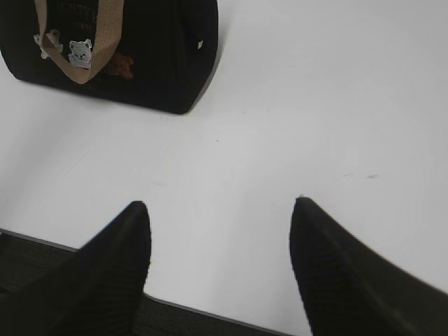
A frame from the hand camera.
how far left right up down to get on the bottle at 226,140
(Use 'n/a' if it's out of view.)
n/a
